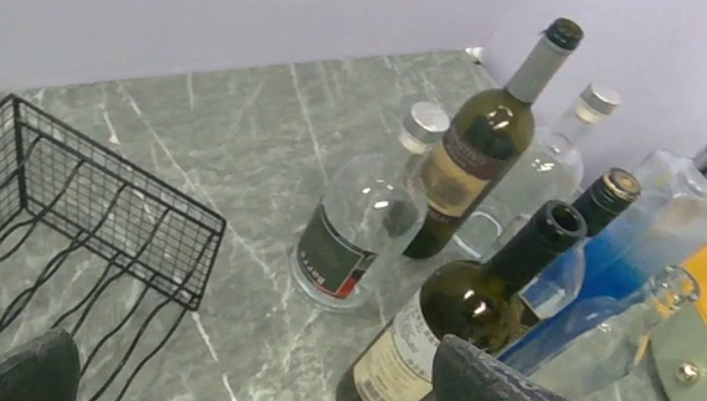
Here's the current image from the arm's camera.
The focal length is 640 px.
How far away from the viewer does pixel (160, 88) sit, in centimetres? 75.3 cm
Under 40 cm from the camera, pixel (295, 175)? Nope
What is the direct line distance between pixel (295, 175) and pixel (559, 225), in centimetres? 40.9 cm
